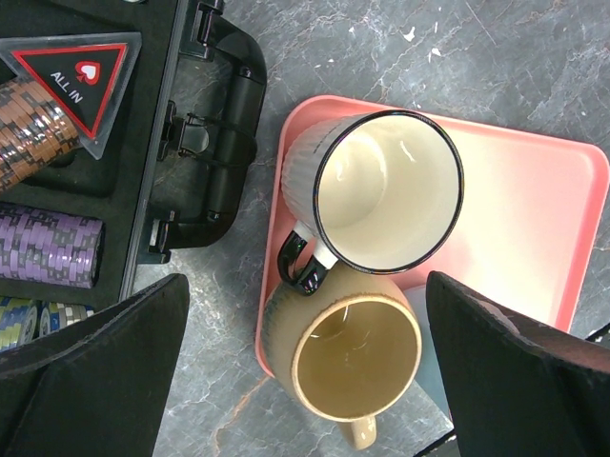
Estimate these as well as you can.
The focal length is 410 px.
Input: How far forward of the tool tip is the plain white cup near x=373, y=173, along the tool axis? Report lengths in millimetres.
Output: 147 mm
Input: How far forward of the tool tip is the tan cup near x=341, y=337, along the tool axis? Report lengths in millimetres.
Output: 57 mm
Input: How far forward of the tool tip is the pink tray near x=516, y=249, along the tool axis? Report lengths in millimetres.
Output: 141 mm
Input: Work out how far left or right the plain white cup near x=373, y=173 is from the claw. Report lengths in millimetres.
Output: 50 mm right
Input: How far left/right must the TCP travel to sit in line with the tan cup near x=341, y=337? Report lengths in millimetres.
Output: 26 mm right
Input: How far must the arm move sideways so the gripper is aligned with the pink tray? Report lengths in millimetres.
Output: 190 mm right
